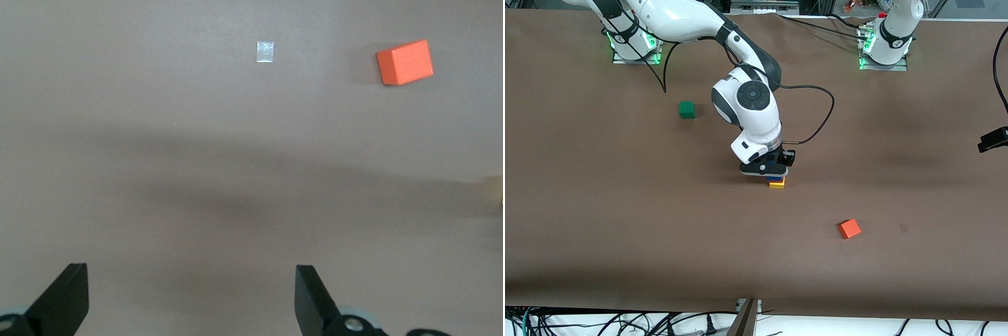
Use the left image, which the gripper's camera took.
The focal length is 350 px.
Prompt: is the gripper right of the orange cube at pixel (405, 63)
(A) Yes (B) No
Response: (B) No

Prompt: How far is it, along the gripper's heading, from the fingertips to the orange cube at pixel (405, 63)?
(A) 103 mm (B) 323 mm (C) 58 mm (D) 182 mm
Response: (B) 323 mm

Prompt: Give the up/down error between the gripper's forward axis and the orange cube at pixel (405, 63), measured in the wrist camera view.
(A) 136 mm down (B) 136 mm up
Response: (B) 136 mm up

